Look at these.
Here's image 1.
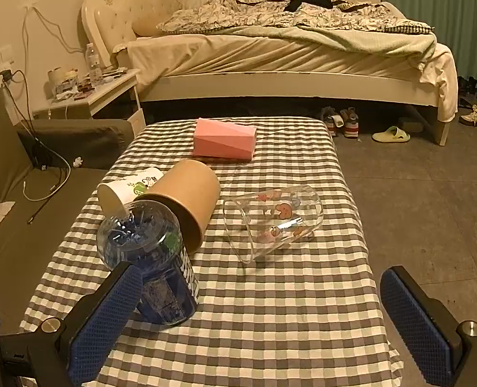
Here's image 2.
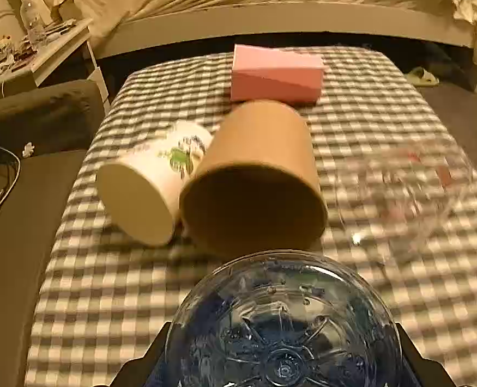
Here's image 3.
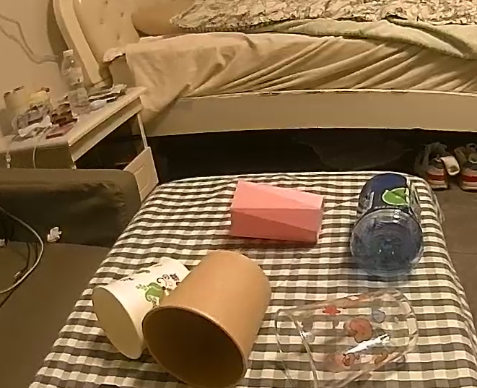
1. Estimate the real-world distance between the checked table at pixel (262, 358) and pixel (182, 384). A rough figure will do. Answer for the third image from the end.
Estimated: 7 cm.
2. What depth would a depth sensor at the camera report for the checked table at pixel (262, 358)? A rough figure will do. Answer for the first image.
I'd say 22 cm.
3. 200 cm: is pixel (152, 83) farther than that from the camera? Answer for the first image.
nope
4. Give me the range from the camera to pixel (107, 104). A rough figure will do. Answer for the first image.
Pixel (107, 104) sits about 128 cm away.
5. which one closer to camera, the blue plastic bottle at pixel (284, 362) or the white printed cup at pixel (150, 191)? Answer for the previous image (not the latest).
The blue plastic bottle is nearer the lens.
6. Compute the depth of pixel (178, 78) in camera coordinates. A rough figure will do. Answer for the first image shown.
I'd estimate 146 cm.
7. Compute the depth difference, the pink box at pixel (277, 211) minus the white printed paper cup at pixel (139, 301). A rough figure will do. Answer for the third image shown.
The pink box at pixel (277, 211) sits 12 cm further back.
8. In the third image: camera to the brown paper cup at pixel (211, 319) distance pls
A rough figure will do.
Approximately 30 cm.
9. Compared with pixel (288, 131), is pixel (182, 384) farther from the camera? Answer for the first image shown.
nope
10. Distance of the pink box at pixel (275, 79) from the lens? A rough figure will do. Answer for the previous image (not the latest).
The camera is 34 cm from the pink box at pixel (275, 79).
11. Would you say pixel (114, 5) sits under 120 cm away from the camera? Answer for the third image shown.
nope
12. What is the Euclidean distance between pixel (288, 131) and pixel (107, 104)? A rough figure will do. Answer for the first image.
About 110 cm, straight-line.
